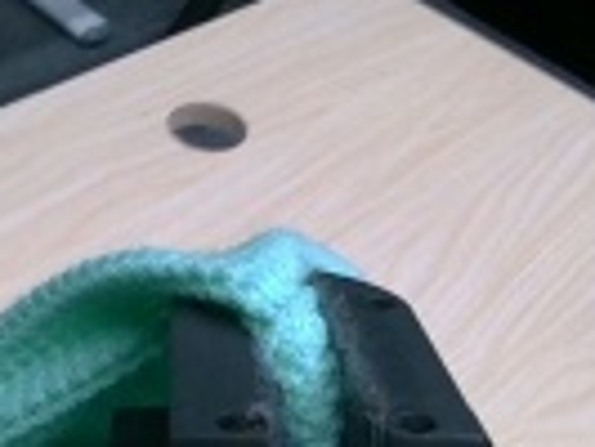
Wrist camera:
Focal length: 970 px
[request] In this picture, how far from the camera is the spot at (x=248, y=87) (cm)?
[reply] I'd say 64.1 centimetres.
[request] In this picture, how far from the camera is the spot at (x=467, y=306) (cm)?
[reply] I'd say 53.0 centimetres.
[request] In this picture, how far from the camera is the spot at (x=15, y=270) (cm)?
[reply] I'd say 48.2 centimetres.
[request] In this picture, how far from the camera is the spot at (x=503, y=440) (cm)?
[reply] I'd say 46.7 centimetres.
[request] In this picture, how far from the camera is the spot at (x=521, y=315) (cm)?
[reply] I'd say 53.5 centimetres.
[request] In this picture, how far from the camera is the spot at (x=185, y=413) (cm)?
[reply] I'd say 8.0 centimetres.
